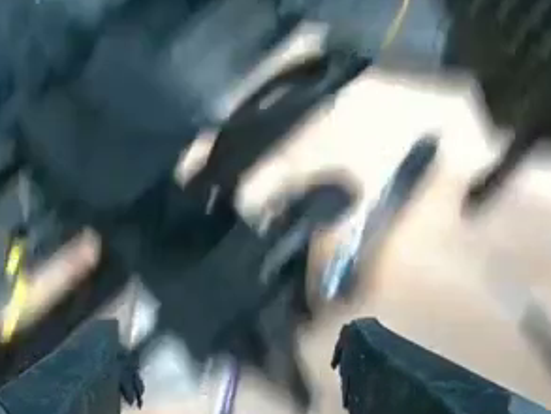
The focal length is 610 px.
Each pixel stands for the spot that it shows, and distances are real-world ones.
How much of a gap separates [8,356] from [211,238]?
536 millimetres

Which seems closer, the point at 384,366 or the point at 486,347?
the point at 384,366

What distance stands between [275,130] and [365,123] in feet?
0.39

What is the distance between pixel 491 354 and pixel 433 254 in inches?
4.29

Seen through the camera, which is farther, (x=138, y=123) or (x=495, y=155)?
(x=495, y=155)

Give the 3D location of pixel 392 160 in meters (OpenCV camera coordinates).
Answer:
(0.114, -0.045, 0.644)

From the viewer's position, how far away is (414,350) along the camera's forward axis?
0.306 feet

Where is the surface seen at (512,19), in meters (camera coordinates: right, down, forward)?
(0.154, -0.124, 0.441)

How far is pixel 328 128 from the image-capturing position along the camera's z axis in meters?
0.74

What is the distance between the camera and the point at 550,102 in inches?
18.71

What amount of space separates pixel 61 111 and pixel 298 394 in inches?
7.90

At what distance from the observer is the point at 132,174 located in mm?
248

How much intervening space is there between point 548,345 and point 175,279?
11.08 inches

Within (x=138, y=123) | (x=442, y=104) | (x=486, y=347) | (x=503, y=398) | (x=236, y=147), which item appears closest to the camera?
(x=503, y=398)

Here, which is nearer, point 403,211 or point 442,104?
point 403,211

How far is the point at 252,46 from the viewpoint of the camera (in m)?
3.21

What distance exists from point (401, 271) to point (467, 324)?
79 mm

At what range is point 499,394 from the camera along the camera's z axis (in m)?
0.08

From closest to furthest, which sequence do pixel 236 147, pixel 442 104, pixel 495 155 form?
pixel 495 155, pixel 442 104, pixel 236 147

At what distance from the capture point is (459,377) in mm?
84

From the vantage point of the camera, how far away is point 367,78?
2.563 feet

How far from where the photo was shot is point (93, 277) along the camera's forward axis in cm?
73.0

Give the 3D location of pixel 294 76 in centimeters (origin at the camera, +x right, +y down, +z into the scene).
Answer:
(2.2, -17.5, 84.9)
